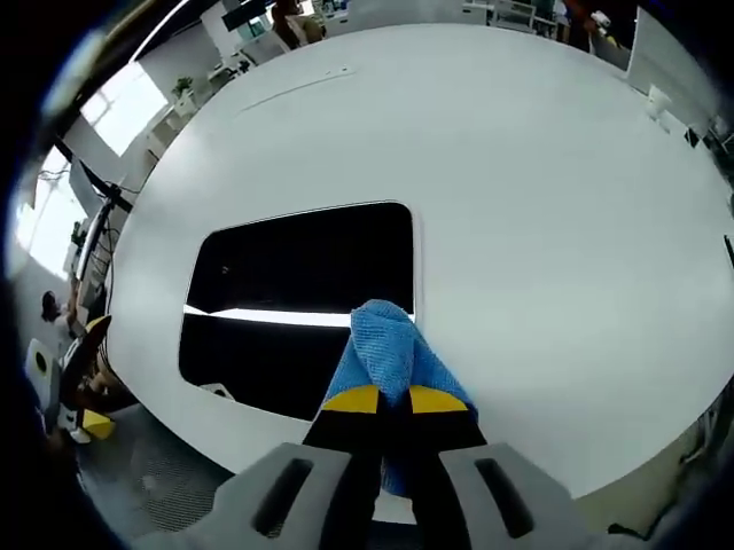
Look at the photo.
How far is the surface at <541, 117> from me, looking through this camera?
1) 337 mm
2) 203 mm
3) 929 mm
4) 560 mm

2)

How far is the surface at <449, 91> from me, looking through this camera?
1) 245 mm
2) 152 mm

1)

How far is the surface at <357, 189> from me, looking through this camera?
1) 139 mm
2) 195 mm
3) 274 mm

2)

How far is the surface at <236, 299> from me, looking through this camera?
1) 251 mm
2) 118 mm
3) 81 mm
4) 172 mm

4)

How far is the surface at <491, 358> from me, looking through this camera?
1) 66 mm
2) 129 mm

2)

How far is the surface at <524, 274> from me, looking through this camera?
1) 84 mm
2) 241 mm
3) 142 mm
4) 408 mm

3)

